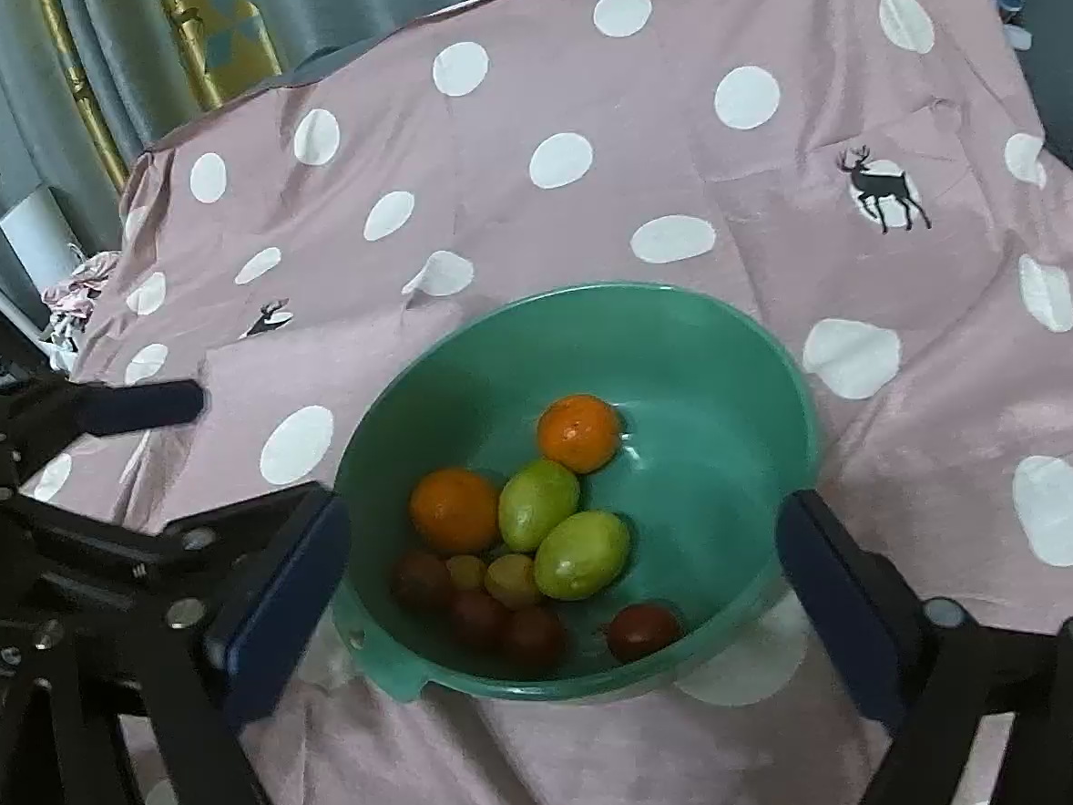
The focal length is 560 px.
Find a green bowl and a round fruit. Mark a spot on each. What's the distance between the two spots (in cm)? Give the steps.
Green bowl: at (706, 394), depth ≈ 27.8 cm
Round fruit: at (579, 428), depth ≈ 27.6 cm
Gap in the image plane ≈ 6.6 cm
Depth gap = 27.8 − 27.6 = 0.2 cm
Total distance = √(gap in the image plane² + depth gap²) = √(6.6² + 0.2²) = 6.6 cm
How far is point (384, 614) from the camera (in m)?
0.193
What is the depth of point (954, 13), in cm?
37.7
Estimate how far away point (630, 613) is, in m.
0.206
